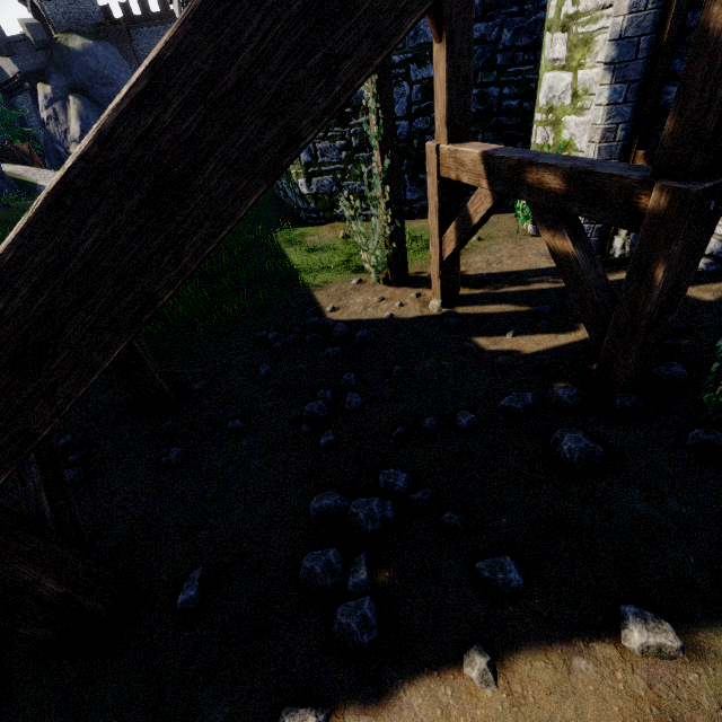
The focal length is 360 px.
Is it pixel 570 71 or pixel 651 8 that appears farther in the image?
pixel 570 71

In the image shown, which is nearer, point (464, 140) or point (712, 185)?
point (712, 185)

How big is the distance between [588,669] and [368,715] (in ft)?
3.38

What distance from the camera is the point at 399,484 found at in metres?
3.04

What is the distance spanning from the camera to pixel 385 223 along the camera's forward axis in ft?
21.1

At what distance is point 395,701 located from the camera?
5.59 ft

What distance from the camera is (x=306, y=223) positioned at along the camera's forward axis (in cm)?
1152

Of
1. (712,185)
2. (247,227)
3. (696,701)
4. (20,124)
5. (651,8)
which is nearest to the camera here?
(696,701)

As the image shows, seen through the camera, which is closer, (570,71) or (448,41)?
(448,41)

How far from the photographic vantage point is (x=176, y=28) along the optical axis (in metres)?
1.12

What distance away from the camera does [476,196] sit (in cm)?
450

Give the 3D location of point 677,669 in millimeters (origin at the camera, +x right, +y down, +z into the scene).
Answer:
(1404, 1369, 1602)

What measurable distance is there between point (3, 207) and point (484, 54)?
647 inches

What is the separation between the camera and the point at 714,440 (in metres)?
2.69

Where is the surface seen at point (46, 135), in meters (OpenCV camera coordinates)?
(-31.74, -22.74, 36.47)

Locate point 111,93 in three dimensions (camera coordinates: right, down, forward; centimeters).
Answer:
(-2514, -2695, 3631)

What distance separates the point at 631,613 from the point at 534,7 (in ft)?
37.6

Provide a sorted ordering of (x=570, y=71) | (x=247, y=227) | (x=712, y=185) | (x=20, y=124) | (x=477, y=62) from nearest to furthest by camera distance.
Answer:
(x=712, y=185) < (x=570, y=71) < (x=477, y=62) < (x=247, y=227) < (x=20, y=124)

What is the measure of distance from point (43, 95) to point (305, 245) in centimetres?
4501

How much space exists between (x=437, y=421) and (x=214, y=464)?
254cm

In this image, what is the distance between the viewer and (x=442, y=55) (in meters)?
4.18

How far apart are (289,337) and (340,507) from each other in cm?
387

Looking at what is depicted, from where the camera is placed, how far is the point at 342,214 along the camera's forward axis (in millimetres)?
10898
